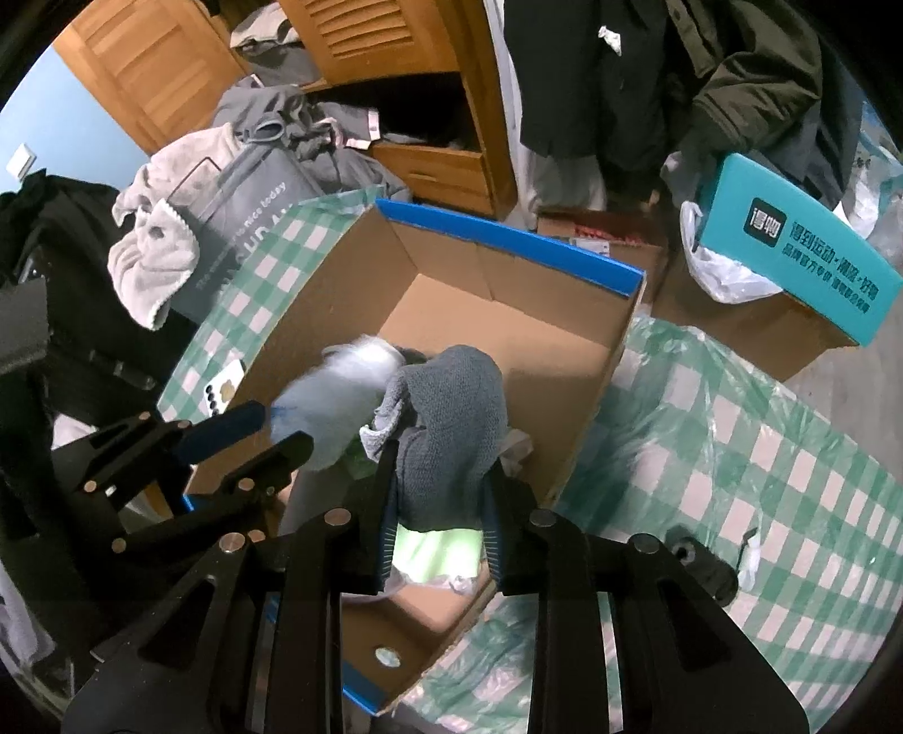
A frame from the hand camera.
### Does a 6 cm opening suffice to grasp the grey cloth at x=450, y=409 across its width? True or false?
True

### What's the distance to the grey cloth at x=450, y=409 from the camera position?
10.1 cm

